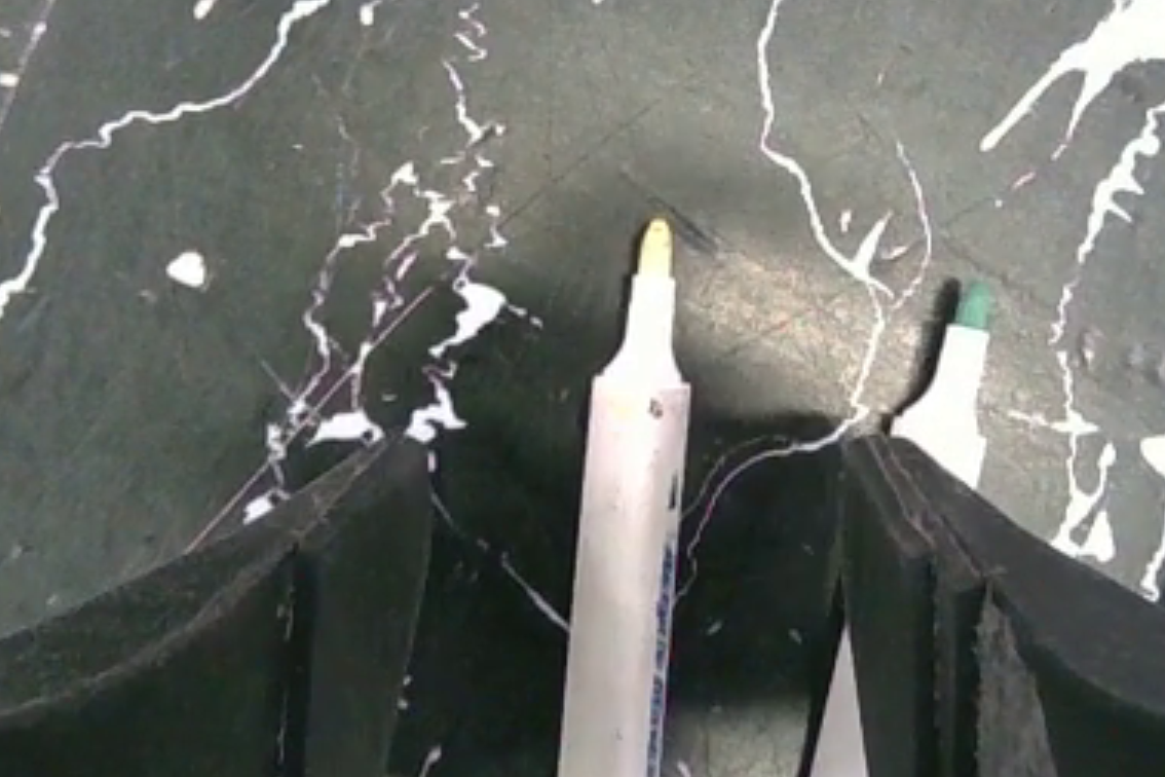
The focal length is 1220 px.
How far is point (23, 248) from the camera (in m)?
0.152
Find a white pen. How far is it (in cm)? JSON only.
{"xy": [611, 744], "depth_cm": 15.7}
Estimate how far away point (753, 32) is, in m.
0.161
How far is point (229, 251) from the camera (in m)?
0.155
